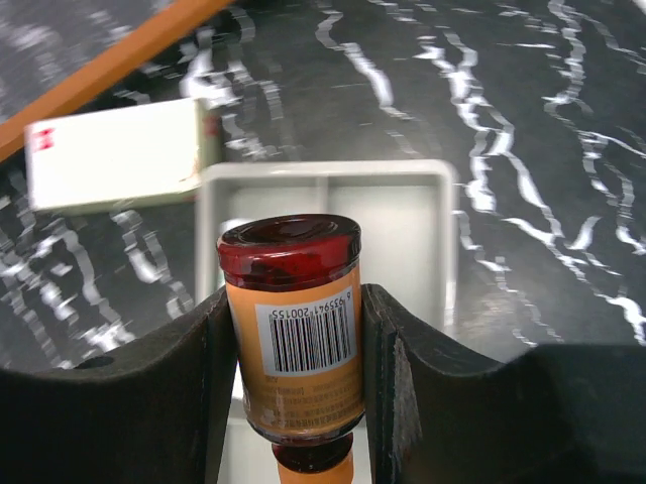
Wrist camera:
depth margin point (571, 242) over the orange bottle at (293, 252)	5.0 inches
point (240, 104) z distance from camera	10.4 inches
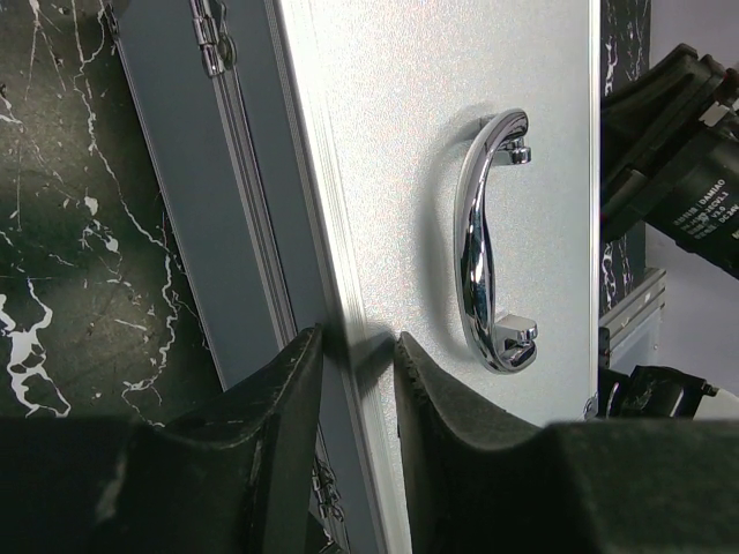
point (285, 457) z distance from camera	3.0 inches
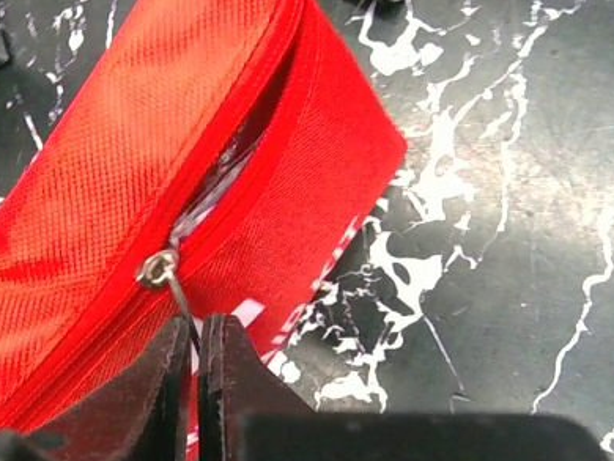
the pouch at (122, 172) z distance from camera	4.9 inches
